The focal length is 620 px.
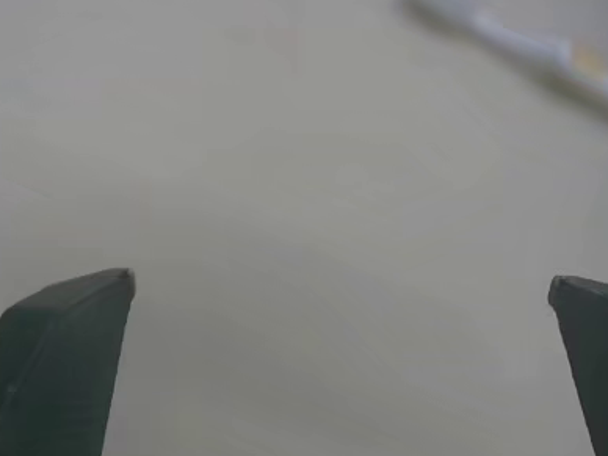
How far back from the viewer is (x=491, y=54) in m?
0.262

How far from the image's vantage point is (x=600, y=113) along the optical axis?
24.7 centimetres

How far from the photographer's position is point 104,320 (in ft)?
0.283

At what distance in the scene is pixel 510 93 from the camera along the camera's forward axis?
0.249 m

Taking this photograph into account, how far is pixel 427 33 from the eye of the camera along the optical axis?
0.871 feet

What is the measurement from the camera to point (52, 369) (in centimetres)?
6.8

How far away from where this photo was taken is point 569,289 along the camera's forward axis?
96mm
